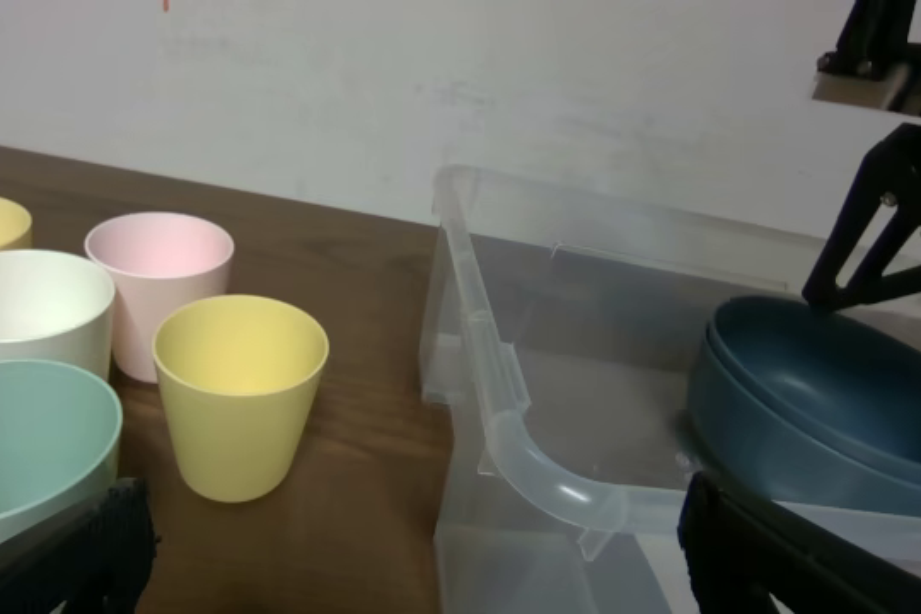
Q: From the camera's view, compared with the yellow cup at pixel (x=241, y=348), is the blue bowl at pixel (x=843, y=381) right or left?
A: right
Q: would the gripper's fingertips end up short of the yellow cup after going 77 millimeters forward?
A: yep
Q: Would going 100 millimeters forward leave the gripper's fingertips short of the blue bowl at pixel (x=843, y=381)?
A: yep
